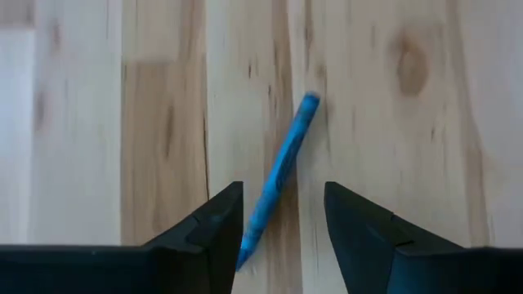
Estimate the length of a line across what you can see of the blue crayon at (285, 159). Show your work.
Actual size ~ 9.5 cm
Edge pixels: (238, 270), (314, 94)
Size in the image = sqrt((314 - 238)**2 + (270 - 94)**2) = 192 px
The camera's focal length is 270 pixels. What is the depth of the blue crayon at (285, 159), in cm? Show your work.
Depth = focal length * actual size / size in the image = 270 * 9.5 / 192 = 13.4 cm
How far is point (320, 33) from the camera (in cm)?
14.1
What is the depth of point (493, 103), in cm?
14.1
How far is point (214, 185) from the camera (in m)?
0.132
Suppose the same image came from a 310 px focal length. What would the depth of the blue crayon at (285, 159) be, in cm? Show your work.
Depth = focal length * actual size / size in the image = 310 * 9.5 / 192 = 15.3 cm
